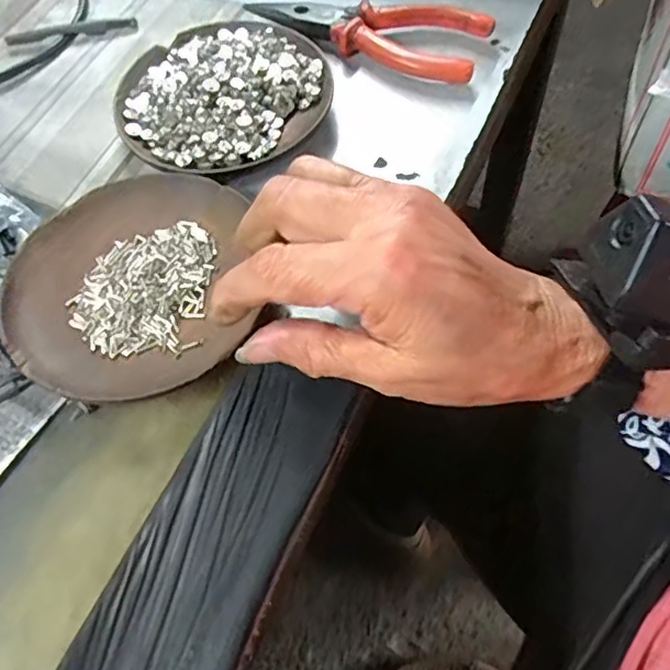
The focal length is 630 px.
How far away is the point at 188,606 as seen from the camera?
211 millimetres

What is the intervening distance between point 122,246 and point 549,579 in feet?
1.062

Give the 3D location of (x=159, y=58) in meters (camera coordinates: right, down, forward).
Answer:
(-0.099, -0.157, 0.348)

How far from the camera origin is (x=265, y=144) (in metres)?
0.312

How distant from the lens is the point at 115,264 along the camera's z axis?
28.1cm

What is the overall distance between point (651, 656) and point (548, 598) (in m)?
0.132

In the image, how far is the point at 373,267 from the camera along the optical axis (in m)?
0.189

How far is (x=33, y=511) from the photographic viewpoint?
23.9 cm

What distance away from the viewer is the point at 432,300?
0.194 meters

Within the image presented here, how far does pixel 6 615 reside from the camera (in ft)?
0.725

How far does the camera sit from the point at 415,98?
0.345 meters

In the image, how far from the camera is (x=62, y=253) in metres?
0.282

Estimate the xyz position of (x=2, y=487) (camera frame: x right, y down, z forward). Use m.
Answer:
(-0.128, 0.058, 0.246)

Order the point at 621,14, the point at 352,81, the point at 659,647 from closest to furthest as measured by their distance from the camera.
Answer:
1. the point at 659,647
2. the point at 352,81
3. the point at 621,14

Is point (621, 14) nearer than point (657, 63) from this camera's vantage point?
No

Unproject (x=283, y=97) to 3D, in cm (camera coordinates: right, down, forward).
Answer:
(-2.7, -12.6, 32.3)

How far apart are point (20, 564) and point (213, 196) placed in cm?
16.9

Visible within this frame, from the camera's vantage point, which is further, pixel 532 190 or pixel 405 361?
pixel 532 190

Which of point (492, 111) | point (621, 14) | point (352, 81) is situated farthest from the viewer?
point (621, 14)

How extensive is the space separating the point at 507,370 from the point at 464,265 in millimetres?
38

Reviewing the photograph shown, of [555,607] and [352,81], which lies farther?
[555,607]

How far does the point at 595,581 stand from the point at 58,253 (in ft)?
1.171

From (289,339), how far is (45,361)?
0.104 metres
